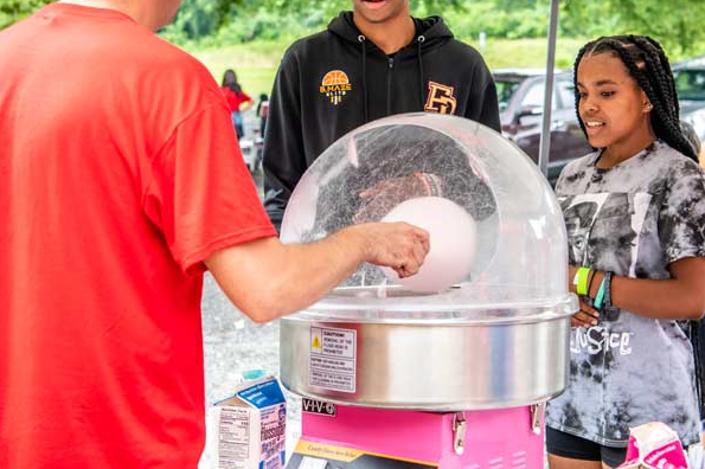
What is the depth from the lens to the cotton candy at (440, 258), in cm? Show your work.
Opposite edges: (429, 195), (429, 293)
Actual size across the line of sight ≈ 16.2 cm
Size in pixels = 293 − 195 = 98 px
Focal length ≈ 1090 px
Distance = focal length × actual size ÷ size in pixels = 1090 × 16.2 ÷ 98 = 180.2 cm
